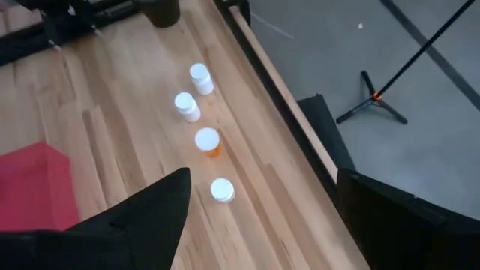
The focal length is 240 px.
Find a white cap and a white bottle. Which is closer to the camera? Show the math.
White cap: pixel (222, 190), depth ≈ 41.8 cm
White bottle: pixel (185, 103), depth ≈ 47.6 cm
Comparison: 41.8 < 47.6
Closer: white cap
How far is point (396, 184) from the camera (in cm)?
126.7
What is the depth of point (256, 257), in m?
0.444
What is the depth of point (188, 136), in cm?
52.8
